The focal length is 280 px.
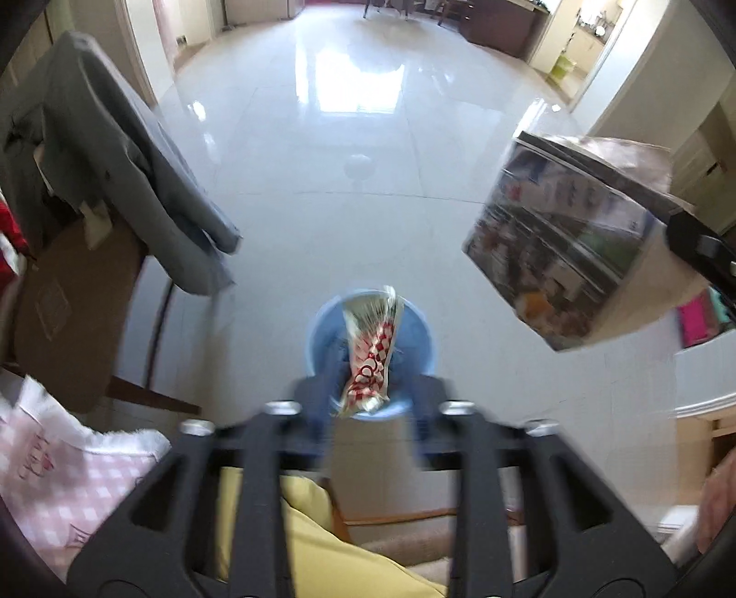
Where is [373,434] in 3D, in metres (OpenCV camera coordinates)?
(0.012, 0.393, 0.672)

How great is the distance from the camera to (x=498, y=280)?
16.0 centimetres

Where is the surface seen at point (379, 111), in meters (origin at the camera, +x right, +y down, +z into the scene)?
(0.049, -0.816, 1.163)

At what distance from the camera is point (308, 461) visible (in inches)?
2.58

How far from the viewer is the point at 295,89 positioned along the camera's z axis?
1192 millimetres

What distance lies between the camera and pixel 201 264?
20.34 inches

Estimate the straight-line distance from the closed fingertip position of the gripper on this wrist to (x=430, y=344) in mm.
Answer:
421

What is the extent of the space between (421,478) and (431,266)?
632 millimetres

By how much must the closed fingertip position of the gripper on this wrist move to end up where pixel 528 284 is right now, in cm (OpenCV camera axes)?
(8.8, -3.4, 0.9)

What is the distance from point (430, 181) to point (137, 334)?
116.2 centimetres

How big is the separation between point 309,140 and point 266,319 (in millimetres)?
740

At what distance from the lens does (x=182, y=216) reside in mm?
422

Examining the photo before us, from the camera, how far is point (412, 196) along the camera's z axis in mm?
970

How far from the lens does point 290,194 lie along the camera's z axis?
91.6 centimetres

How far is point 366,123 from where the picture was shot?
111.2 centimetres

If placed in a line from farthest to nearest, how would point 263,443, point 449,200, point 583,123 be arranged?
point 583,123
point 449,200
point 263,443

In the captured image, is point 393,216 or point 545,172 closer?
point 545,172

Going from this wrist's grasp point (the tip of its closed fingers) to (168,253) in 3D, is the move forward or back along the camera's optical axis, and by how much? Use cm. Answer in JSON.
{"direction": "forward", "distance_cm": 28.2}

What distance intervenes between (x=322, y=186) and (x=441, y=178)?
45.5cm

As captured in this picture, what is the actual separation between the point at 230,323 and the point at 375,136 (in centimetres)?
90.9

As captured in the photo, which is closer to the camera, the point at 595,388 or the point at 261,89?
the point at 595,388

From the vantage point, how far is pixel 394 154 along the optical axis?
41.21 inches

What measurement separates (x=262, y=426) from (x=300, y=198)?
930 mm

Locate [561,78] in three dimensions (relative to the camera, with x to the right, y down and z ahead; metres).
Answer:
(1.996, -2.139, 1.833)

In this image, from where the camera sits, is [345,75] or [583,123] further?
[583,123]

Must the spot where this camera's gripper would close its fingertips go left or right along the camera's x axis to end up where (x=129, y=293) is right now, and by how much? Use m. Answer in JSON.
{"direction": "left", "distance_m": 0.391}

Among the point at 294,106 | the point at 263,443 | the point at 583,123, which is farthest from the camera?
the point at 583,123
